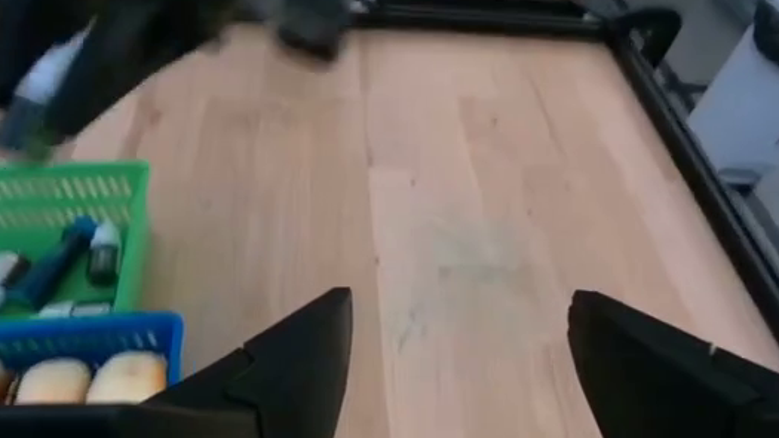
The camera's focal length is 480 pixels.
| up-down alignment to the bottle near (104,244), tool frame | Down: 67 millimetres |
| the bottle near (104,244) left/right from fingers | Left: 215 millimetres |
